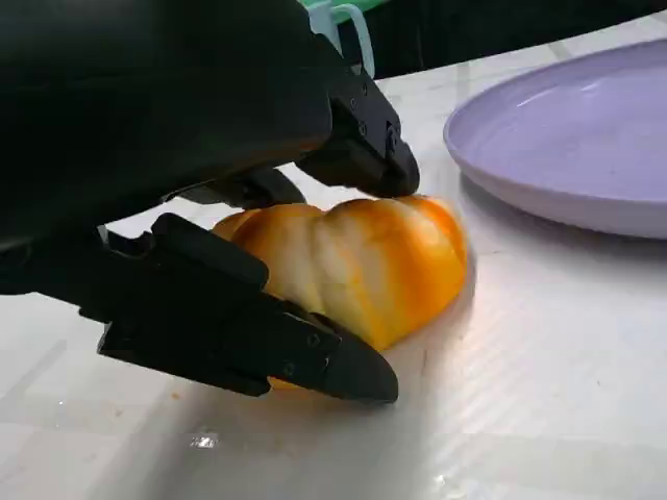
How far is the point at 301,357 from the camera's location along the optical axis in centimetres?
9.6

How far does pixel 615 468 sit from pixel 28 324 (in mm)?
270

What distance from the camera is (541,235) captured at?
16.3 cm

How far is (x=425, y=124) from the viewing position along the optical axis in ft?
1.017

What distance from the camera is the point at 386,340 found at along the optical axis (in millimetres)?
129

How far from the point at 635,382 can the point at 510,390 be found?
0.099ft

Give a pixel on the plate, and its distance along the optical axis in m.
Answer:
(568, 145), 0.216 m

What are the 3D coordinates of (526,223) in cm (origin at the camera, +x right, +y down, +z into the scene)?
(7.9, -1.2, 17.3)

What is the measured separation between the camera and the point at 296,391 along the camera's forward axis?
0.440 ft

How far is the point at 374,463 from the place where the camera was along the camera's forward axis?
4.18 inches

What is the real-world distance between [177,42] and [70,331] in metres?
0.196

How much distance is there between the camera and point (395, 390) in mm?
116

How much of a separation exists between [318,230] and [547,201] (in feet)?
0.282

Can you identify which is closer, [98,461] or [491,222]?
[98,461]

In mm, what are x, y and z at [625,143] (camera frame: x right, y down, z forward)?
(144, -55, 203)

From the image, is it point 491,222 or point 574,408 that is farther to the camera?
point 491,222

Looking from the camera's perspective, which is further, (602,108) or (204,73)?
(602,108)

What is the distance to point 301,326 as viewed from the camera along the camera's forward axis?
0.095 meters

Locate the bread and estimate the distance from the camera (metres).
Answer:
(360, 267), 0.122 metres
